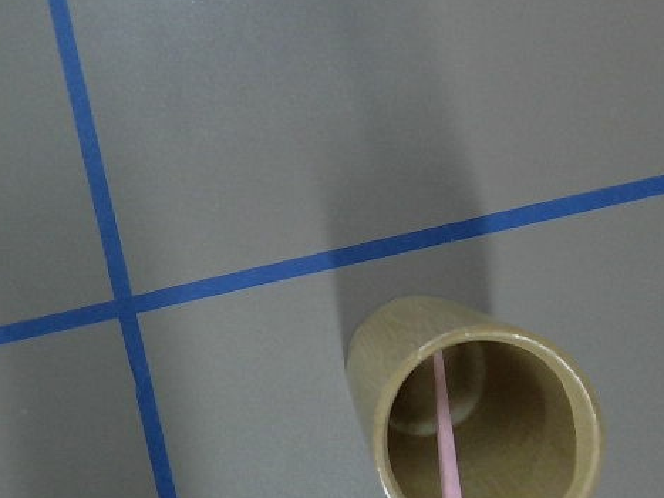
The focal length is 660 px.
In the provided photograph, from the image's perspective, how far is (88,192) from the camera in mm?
350

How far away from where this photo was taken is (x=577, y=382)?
235 millimetres

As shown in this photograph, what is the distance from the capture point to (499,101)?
0.36 m

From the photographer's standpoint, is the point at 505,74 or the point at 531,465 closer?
the point at 531,465

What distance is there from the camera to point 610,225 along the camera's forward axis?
36.1cm

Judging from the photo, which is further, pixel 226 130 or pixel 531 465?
pixel 226 130

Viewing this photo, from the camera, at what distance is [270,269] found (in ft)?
1.16

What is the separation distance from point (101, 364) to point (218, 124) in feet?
0.48

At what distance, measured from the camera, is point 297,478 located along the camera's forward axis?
357mm

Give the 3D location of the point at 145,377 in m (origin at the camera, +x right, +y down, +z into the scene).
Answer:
(-0.102, 0.071, 0.353)

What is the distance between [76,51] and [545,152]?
25.8cm

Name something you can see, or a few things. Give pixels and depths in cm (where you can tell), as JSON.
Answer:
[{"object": "pink chopstick", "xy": [450, 475], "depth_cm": 25.0}, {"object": "tan cup", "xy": [366, 383]}]

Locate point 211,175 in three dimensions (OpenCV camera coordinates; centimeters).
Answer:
(-6.5, -4.0, 35.2)

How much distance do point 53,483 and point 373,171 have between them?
0.804ft

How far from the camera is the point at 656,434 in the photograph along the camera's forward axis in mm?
364

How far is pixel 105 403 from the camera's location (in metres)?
0.35

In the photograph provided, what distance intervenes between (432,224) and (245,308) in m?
0.11

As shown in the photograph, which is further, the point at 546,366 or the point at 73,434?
the point at 73,434
